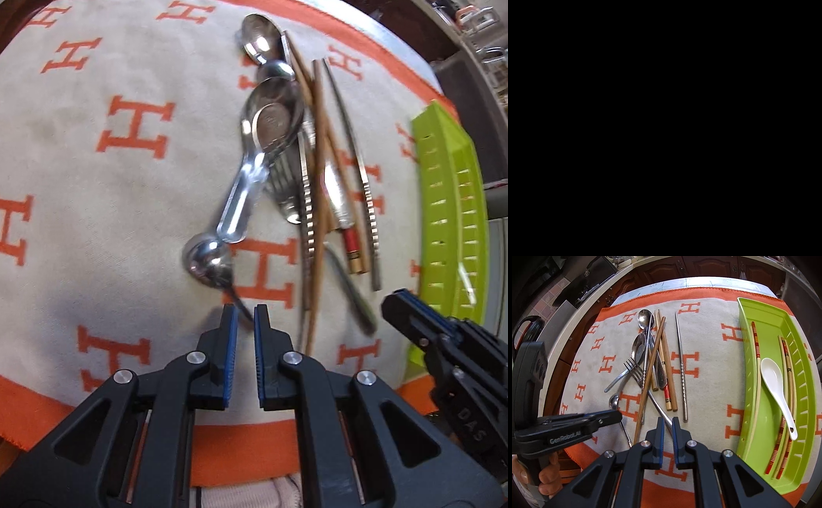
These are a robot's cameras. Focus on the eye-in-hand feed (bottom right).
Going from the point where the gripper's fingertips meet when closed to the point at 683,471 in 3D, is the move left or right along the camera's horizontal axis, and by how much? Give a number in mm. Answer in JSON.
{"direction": "right", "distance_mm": 20}

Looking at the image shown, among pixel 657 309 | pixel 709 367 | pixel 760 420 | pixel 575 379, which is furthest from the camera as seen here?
pixel 575 379

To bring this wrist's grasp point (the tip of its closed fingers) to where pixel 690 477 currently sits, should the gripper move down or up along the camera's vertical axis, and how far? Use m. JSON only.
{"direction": "down", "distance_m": 0.078}

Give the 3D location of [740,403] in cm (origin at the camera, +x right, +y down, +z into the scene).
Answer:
(9.7, 1.8, 13.4)

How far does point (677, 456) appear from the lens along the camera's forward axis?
7.2 centimetres

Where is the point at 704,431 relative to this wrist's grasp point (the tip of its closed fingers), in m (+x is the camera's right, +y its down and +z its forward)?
(0.045, 0.016, 0.010)

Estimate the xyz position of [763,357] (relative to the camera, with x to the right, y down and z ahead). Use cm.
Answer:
(15.3, -5.1, 13.6)

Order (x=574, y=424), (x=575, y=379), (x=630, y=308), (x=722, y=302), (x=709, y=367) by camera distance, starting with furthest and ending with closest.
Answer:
(x=630, y=308) → (x=575, y=379) → (x=722, y=302) → (x=709, y=367) → (x=574, y=424)

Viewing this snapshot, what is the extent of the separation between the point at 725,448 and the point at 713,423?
0.037 m

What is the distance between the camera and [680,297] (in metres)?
0.238

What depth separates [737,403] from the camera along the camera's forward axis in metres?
0.136

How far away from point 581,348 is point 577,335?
111mm

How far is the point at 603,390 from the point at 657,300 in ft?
0.896

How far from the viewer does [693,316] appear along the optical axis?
20.3cm

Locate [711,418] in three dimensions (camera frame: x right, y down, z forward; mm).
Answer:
(56, 37, 141)

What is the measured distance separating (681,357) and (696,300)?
174 mm

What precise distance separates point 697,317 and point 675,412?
18.4cm

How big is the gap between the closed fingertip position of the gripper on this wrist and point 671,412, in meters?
0.031

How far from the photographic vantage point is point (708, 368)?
6.38 inches

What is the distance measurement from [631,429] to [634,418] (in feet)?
0.062

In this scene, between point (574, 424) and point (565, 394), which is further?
point (565, 394)

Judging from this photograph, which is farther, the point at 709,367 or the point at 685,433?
the point at 709,367

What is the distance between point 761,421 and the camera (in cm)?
11.6

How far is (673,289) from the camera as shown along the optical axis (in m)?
0.263

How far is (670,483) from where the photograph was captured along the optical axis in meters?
0.126

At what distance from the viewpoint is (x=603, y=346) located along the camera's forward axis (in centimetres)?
26.6
